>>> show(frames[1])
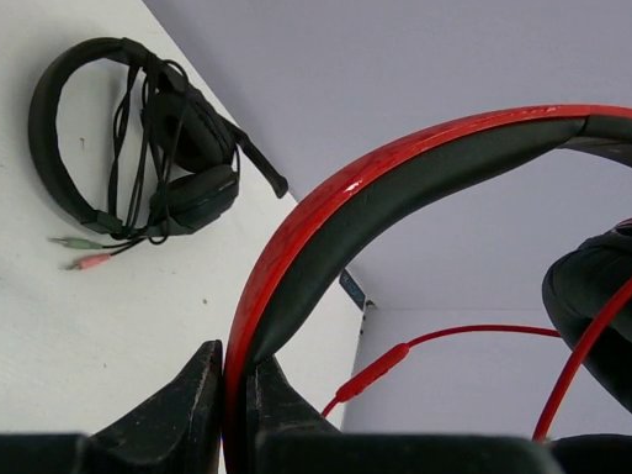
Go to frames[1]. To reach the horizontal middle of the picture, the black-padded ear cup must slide left.
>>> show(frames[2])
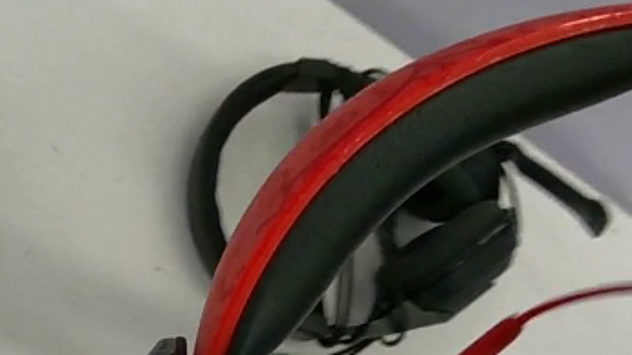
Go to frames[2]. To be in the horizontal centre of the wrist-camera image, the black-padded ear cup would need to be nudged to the left.
